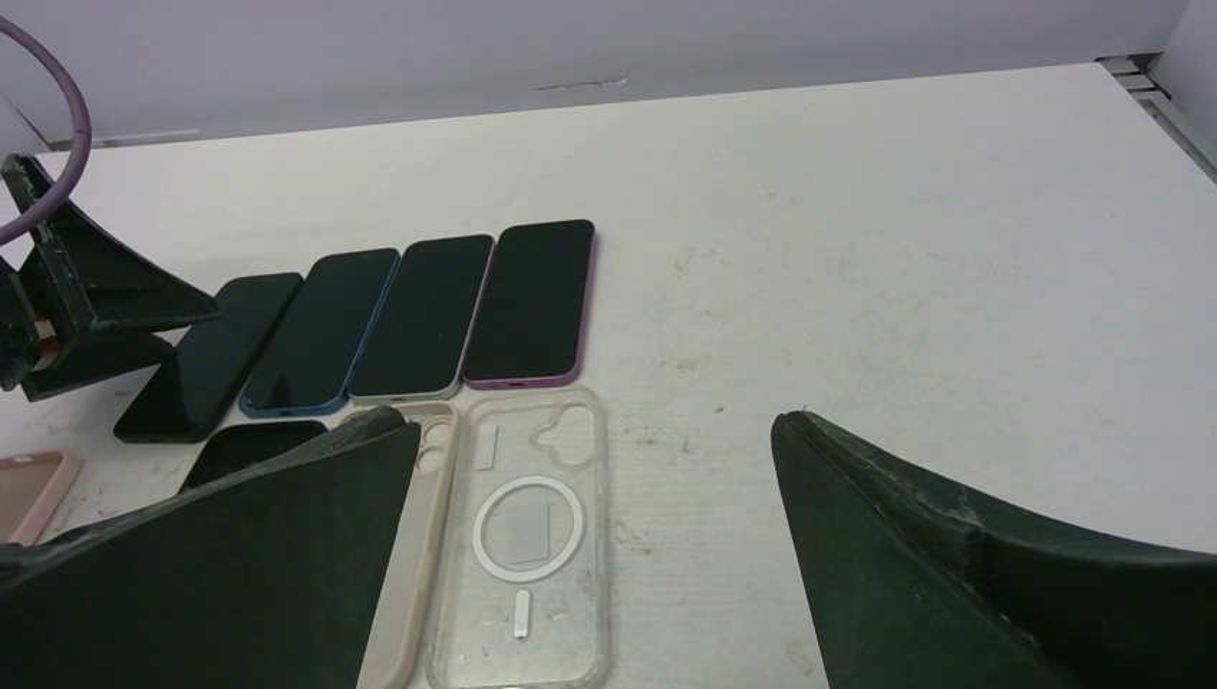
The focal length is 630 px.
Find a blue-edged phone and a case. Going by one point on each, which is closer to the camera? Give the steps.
Blue-edged phone: pixel (302, 372), depth: about 39.0 cm
Case: pixel (521, 616), depth: about 27.1 cm
Comparison: 27.1 < 39.0
Closer: case
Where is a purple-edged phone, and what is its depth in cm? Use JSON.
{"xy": [521, 355], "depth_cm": 37.1}
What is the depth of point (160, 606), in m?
0.065
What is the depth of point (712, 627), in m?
0.257
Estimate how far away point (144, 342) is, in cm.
41.3
